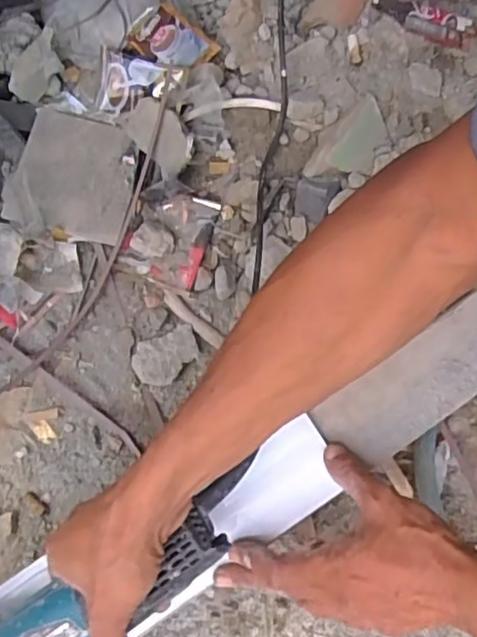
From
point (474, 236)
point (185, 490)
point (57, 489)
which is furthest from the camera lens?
point (57, 489)

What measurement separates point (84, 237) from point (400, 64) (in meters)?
0.385

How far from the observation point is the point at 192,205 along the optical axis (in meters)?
0.646

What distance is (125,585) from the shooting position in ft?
1.348

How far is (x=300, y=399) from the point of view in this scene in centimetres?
36.8

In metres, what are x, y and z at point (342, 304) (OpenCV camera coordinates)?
(0.056, -0.010, 0.328)

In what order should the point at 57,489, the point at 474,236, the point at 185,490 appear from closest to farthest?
the point at 474,236 < the point at 185,490 < the point at 57,489

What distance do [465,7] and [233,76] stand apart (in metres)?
0.260

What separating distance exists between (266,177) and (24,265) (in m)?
0.276

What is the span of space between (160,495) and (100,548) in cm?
5.7

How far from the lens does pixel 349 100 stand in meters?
0.610

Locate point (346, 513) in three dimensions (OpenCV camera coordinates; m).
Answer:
(0.100, 0.177, 0.602)

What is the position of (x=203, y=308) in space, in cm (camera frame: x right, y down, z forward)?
(-3.8, -1.6, 63.8)

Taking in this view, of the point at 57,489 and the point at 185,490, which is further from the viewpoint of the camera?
the point at 57,489

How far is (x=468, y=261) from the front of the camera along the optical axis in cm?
31.6

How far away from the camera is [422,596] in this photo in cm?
44.1

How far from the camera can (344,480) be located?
19.65 inches

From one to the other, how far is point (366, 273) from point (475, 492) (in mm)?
374

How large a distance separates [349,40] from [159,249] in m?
0.303

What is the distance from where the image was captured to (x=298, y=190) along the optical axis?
0.621m

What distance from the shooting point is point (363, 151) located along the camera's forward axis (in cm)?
60.9

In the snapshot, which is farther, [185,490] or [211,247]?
[211,247]
